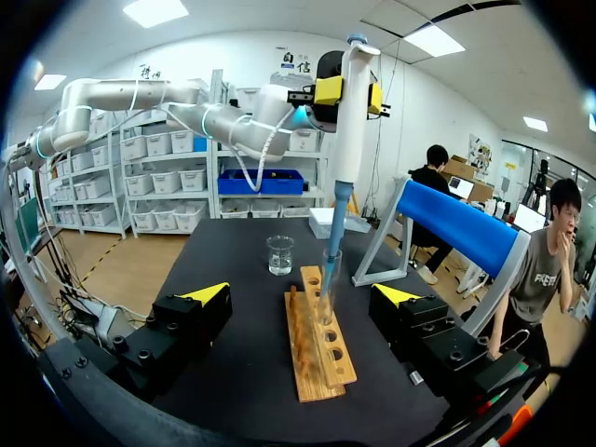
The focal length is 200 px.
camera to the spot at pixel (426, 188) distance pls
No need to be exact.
31 centimeters
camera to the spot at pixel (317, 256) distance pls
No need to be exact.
57 centimeters
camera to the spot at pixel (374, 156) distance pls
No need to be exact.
253 centimeters
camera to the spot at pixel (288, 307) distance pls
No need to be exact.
37 centimeters
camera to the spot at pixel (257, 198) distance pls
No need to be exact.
219 centimeters
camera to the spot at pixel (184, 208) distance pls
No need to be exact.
199 centimeters
